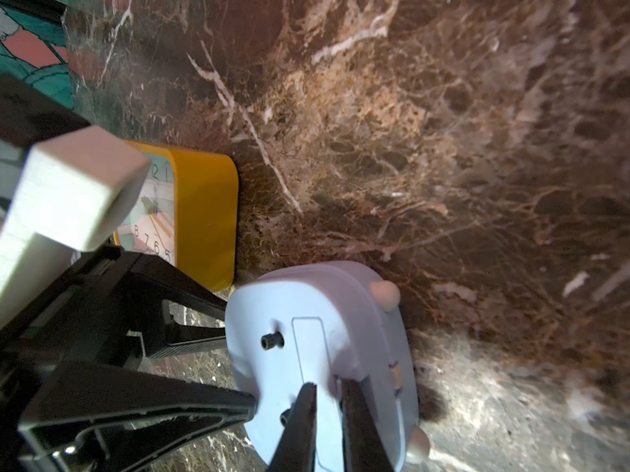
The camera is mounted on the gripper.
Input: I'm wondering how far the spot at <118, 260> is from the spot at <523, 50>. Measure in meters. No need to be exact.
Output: 0.20 m
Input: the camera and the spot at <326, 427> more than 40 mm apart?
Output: Yes
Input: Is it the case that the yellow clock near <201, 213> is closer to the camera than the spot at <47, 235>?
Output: No
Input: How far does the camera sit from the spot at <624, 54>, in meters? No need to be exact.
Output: 0.07 m
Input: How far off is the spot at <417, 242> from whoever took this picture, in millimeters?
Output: 110 mm
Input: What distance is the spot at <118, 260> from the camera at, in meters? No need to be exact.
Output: 0.15 m
